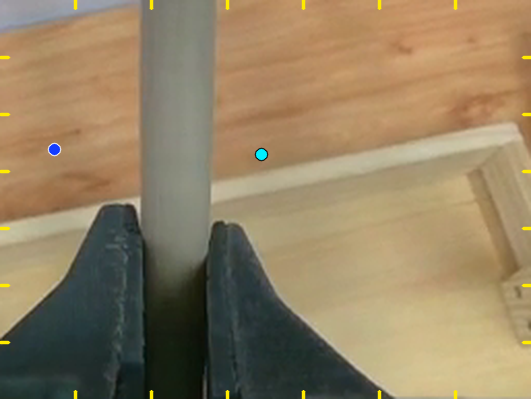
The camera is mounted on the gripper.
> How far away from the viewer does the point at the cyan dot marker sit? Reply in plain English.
Judging by eye, the point at the cyan dot marker is 63.8 centimetres from the camera.
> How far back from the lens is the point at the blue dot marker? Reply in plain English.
The point at the blue dot marker has a depth from the camera of 61.9 centimetres.
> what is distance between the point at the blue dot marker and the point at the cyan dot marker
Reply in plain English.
Going straight from the point at the blue dot marker to the point at the cyan dot marker covers 14.6 centimetres.
